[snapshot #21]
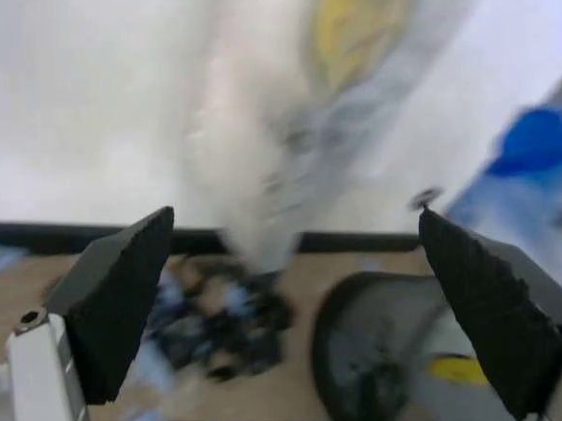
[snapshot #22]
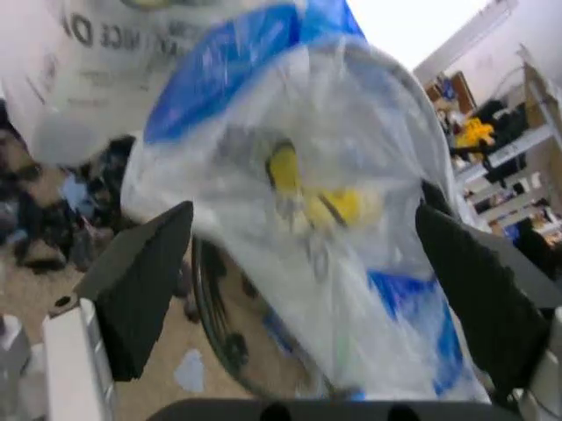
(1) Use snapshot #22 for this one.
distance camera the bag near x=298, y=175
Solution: ~25.9 centimeters
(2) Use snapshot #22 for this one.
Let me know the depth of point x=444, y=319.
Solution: ~25.3 centimeters
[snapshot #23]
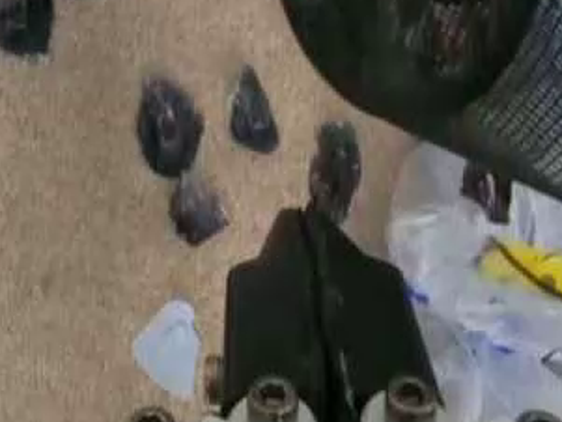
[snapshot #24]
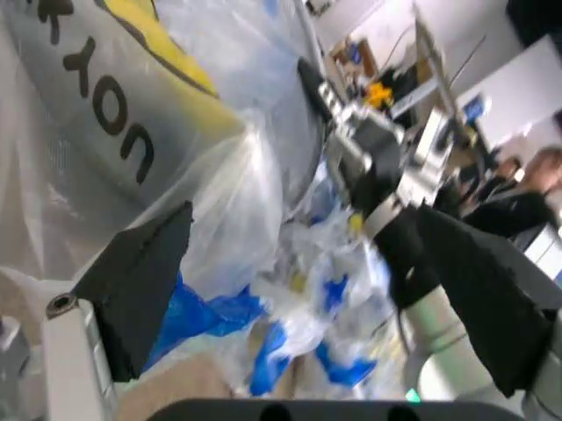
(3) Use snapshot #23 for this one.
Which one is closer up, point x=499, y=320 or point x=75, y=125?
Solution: point x=75, y=125
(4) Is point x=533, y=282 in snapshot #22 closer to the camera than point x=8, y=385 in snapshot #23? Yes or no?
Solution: yes
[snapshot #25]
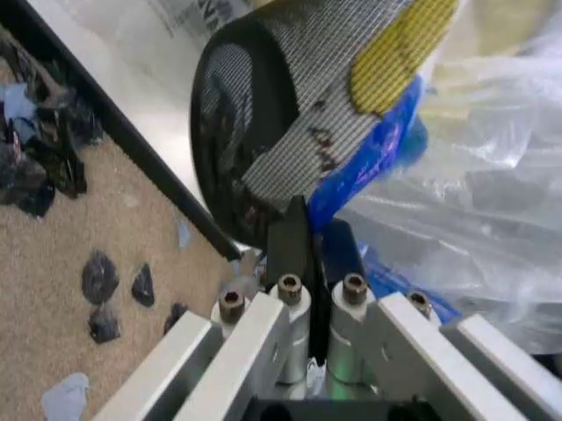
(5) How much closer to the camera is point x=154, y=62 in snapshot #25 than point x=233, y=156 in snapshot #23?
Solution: 20.4 centimeters
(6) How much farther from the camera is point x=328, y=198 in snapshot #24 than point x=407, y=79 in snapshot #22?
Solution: 64.7 centimeters
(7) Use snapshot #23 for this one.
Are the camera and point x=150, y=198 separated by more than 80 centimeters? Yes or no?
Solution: no
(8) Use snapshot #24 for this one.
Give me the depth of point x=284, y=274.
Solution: ~74.7 centimeters
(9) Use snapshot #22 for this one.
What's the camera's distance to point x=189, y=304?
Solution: ~55.9 centimeters
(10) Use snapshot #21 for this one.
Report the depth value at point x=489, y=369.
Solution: ~9.0 centimeters
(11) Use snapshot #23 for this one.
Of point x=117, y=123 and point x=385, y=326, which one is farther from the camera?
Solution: point x=117, y=123
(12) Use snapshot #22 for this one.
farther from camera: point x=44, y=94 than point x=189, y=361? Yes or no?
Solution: no
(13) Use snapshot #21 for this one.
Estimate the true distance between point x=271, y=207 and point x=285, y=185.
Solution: ~2.4 centimeters
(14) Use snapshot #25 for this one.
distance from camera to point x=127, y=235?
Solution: ~51.5 centimeters
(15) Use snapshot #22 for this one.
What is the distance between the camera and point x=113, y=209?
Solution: ~50.4 centimeters
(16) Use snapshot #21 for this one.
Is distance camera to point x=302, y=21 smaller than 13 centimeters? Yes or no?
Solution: no
